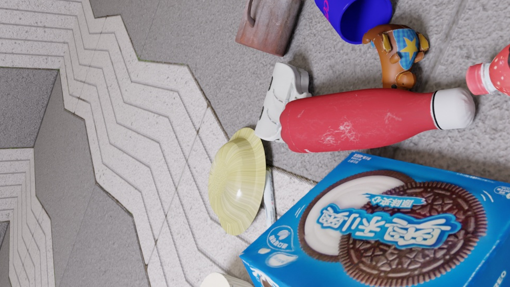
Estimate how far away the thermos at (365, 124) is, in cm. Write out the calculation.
Edge pixels: (280, 130), (475, 107)
Real size parallel to the image plane: about 23.6 cm
Apparent size = sqrt((475 - 280)^2 + (130 - 107)^2) = 196 px
Focal length: about 480 px
Distance = focal length * real size / apparent size = 480 * 23.6 / 196 = 57.8 cm
